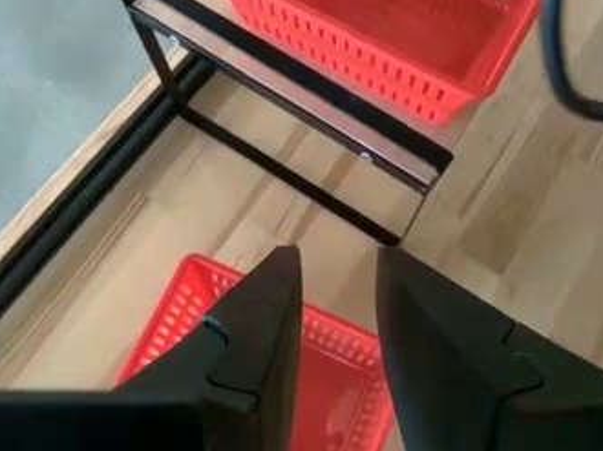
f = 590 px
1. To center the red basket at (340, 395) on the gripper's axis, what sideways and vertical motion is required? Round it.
right 2 cm / down 21 cm
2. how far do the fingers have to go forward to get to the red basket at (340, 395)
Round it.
about 22 cm
